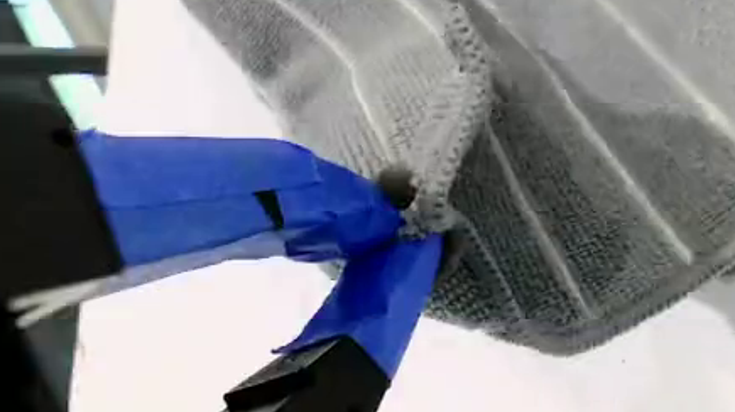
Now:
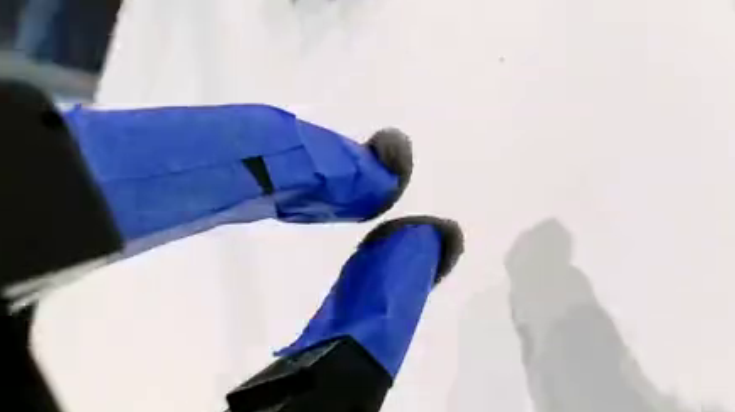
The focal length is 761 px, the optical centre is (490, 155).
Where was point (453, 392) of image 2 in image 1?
out of view
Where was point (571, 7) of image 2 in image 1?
out of view
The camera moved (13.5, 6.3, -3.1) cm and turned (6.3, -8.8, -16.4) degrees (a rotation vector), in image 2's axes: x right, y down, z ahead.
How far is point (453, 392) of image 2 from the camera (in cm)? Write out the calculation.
In image 1: out of view, so can't triangulate
Depth: about 16.9 cm
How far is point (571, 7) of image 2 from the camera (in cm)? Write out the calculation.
In image 1: out of view, so can't triangulate
Depth: about 16.3 cm
